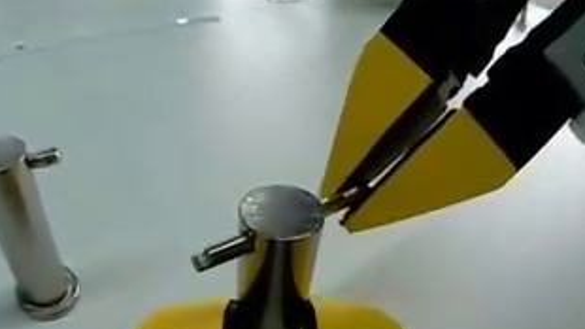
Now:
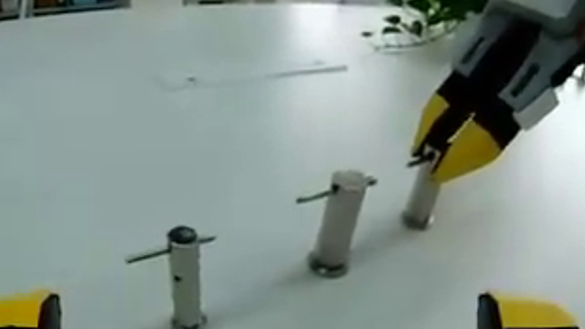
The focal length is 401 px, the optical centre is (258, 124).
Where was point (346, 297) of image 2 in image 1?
out of view
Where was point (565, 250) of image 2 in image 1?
[503, 248]
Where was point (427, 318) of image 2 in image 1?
out of view
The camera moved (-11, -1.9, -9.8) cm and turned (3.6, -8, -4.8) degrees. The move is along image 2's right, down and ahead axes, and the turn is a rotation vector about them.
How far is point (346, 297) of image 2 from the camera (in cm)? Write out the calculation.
Same point in image 1: out of view, so can't triangulate
Depth by eye ~ 20.9 cm
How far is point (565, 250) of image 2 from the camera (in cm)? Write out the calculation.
Same point in image 1: (503, 248)
Lens distortion: too large to triangulate
Depth by eye ~ 24.1 cm
